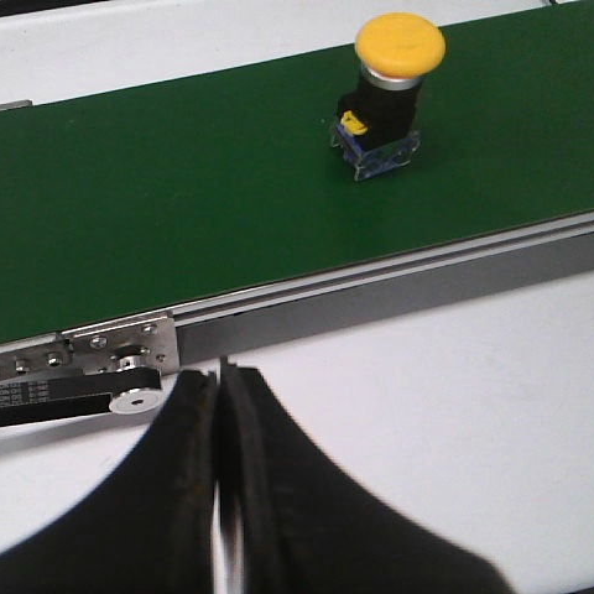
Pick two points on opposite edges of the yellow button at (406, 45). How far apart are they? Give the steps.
Actual span ≈ 3.8 cm
Edges: (355, 45), (444, 45)
Span in the image = 444 - 355 = 89 px
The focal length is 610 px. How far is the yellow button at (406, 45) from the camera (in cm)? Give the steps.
Depth = focal length * actual span / span in the image = 610 * 3.8 / 89 = 26.0 cm
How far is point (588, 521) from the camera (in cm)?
29.5
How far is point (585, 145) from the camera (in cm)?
32.7
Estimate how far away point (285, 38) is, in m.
0.487
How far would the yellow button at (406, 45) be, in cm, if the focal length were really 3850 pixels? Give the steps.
Depth = focal length * actual span / span in the image = 3850 * 3.8 / 89 = 164.4 cm
